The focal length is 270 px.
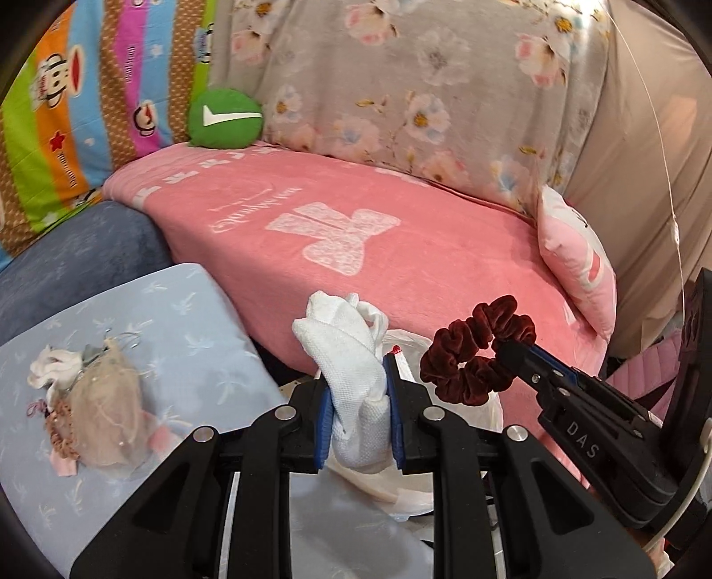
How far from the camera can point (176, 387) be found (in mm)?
277

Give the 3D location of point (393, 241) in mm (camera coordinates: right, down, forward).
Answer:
(65, -104, 559)

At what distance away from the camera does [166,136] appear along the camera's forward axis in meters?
0.77

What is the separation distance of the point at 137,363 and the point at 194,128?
106.7 centimetres

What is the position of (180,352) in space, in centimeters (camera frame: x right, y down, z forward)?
(-25.4, 8.5, 31.5)

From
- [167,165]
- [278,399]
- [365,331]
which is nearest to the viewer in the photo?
[365,331]

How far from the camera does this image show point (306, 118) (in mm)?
922

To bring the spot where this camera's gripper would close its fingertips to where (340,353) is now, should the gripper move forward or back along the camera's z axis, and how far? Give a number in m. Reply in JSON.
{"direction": "back", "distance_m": 0.031}

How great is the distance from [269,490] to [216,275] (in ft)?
1.84

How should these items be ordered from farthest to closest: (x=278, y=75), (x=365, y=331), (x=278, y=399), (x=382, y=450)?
1. (x=278, y=75)
2. (x=278, y=399)
3. (x=365, y=331)
4. (x=382, y=450)

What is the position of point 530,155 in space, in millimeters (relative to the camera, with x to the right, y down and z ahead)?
(552, -448, 693)

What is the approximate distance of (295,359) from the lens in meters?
0.52

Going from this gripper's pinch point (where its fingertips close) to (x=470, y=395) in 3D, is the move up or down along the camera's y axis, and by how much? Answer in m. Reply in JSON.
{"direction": "down", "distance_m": 0.036}

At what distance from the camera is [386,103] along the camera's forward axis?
0.78 metres

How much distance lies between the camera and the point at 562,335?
1.431ft

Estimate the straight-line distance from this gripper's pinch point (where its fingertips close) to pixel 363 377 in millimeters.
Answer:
34

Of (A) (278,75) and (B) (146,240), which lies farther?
(A) (278,75)

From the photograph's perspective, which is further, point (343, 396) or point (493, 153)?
point (493, 153)

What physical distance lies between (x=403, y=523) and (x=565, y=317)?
1.832 ft

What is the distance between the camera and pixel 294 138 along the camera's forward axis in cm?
100.5

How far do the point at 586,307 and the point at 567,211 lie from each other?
0.891 feet

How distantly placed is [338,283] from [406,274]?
0.420 feet

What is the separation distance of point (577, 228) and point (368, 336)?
719 millimetres

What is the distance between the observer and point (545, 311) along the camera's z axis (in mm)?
476

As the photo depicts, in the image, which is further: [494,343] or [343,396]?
[494,343]

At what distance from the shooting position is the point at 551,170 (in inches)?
26.48

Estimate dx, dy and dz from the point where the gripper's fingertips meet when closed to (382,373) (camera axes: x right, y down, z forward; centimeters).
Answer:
(0.8, -0.4, -3.0)
